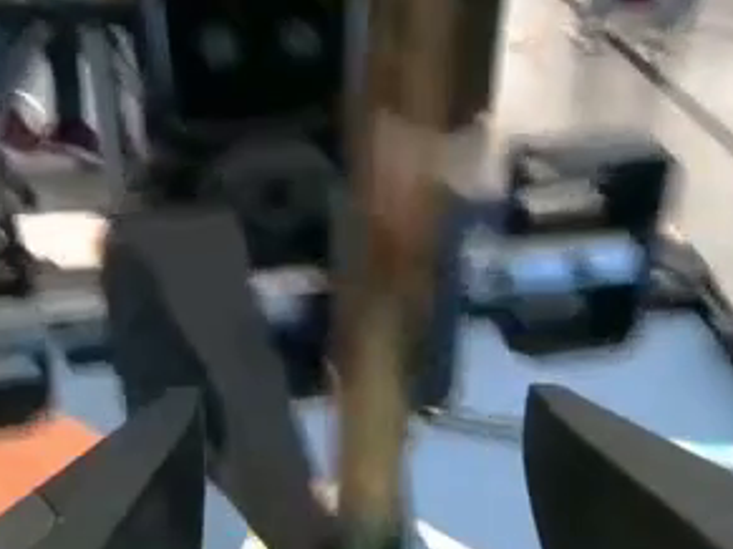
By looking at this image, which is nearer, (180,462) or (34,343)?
(180,462)

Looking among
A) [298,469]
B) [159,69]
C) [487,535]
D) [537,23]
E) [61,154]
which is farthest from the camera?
[537,23]

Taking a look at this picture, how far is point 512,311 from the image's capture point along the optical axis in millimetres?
206

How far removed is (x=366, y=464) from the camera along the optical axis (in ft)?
0.455

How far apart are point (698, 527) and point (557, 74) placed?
3.669 m

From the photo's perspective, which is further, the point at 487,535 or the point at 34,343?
the point at 487,535

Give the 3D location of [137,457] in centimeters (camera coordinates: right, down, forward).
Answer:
(-2.3, 1.8, 8.0)

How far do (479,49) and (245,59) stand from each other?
2670 millimetres

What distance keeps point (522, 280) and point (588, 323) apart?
29 millimetres

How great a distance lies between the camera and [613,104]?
3.318 meters

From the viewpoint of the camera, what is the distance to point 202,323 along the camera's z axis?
0.529 feet

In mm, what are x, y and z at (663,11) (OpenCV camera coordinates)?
(1256, -1122, 3679)

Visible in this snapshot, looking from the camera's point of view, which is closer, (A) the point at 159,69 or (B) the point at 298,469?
(B) the point at 298,469

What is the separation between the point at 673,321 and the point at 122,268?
1.996ft

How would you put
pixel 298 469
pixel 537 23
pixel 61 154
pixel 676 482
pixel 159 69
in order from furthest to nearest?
pixel 537 23 > pixel 61 154 > pixel 159 69 > pixel 298 469 > pixel 676 482

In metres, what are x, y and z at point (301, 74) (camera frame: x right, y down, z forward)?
(-0.015, -0.044, 0.184)

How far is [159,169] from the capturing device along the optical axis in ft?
0.613

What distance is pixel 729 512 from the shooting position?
0.074m

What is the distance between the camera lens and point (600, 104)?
3.315 m

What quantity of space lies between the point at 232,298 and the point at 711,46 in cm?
417.2

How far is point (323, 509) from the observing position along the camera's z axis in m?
0.144

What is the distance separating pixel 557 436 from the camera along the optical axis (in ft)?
0.317

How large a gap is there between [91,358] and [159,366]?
2.5 cm
